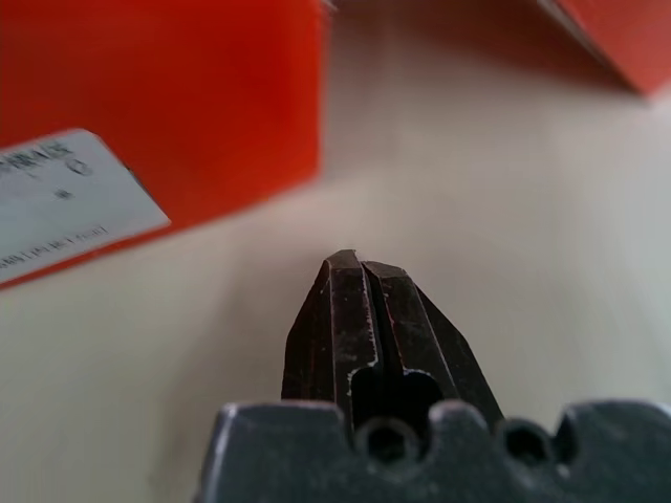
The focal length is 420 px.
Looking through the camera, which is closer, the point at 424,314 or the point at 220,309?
the point at 424,314

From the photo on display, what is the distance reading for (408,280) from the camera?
3.02 inches

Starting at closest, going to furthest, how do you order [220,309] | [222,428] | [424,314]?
1. [222,428]
2. [424,314]
3. [220,309]

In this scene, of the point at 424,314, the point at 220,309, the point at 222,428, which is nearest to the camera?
the point at 222,428

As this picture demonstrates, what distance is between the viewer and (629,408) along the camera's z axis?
0.05 meters

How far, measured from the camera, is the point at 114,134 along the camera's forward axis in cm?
7.7

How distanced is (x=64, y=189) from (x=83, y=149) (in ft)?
0.04

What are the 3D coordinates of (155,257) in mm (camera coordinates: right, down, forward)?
(-46, 2, 109)

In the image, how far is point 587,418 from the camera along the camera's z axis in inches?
1.95

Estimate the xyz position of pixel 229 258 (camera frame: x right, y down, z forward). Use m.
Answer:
(-0.027, 0.002, 0.109)

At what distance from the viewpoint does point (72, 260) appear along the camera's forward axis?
0.377ft

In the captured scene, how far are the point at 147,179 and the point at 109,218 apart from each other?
17mm

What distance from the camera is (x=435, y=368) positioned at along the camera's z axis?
0.06 meters

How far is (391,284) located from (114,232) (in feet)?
0.24

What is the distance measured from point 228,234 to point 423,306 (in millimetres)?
61

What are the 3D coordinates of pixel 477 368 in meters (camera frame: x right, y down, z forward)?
(0.022, 0.018, 0.063)

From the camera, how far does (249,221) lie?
0.12m

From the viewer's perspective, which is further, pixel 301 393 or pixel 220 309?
pixel 220 309

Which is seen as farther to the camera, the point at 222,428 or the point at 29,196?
the point at 29,196

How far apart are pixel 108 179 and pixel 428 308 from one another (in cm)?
7.0

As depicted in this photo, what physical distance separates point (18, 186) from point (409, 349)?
8.2 cm

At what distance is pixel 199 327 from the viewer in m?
0.10

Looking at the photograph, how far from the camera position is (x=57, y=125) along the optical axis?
0.07 metres
